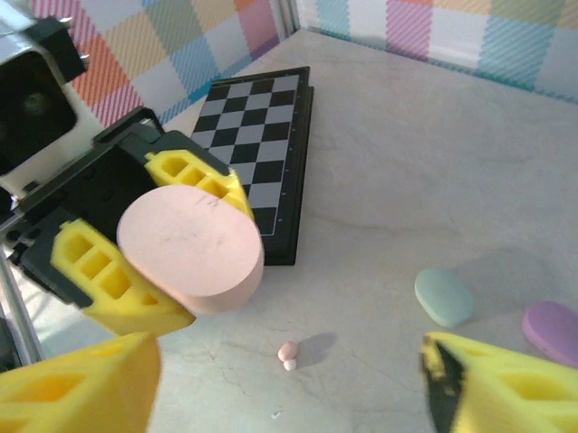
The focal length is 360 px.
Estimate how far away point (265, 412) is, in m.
0.333
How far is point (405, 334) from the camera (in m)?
0.347
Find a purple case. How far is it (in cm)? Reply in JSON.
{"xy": [553, 329], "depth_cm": 29.7}
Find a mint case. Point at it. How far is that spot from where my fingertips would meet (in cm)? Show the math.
Where the fingertips would meet: at (290, 351), depth ≈ 9.3 cm
Mint case: at (443, 296), depth ≈ 33.5 cm
Ahead = object depth − fingertip depth = 33.5 − 9.3 = 24.2 cm
Right of the fingertips ≈ 14.9 cm
Down from the fingertips ≈ 4.0 cm
Straight-line distance = √(ahead² + right² + down²) = √(24.2² + 14.9² + 4.0²) = 28.7 cm
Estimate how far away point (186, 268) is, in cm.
12.6
